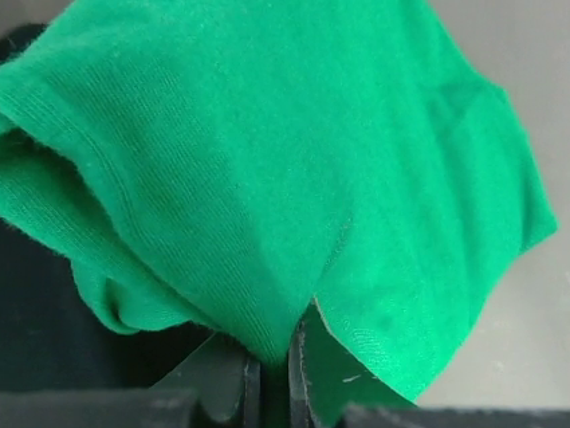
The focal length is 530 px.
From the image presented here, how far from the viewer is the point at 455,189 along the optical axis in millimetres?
239

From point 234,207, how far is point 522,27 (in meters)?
0.224

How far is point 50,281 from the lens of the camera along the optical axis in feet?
0.646

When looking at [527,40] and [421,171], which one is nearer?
[421,171]

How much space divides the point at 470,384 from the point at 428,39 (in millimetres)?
186

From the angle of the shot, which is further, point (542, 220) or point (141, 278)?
point (542, 220)

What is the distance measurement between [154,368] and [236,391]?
137 millimetres

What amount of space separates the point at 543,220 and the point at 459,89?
0.264 ft

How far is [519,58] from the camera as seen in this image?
26.5cm

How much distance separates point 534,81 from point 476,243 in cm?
9.2

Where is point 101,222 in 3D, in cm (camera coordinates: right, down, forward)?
(-3.4, 0.2, 9.5)

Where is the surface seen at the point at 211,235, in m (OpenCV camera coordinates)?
(-0.014, 0.004, 0.100)

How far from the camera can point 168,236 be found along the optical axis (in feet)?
0.314

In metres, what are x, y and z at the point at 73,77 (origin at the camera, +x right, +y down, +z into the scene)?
(-0.035, -0.022, 0.086)

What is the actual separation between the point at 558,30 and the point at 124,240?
0.830ft

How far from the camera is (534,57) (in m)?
0.265

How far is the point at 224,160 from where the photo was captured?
10.4cm

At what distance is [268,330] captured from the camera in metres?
0.105

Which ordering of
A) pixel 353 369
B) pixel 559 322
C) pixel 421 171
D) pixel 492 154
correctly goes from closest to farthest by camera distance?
pixel 353 369
pixel 421 171
pixel 492 154
pixel 559 322

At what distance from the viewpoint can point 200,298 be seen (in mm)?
98

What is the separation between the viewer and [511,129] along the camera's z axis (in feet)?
0.866

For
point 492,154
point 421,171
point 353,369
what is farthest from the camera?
point 492,154

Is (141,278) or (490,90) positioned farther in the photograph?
(490,90)
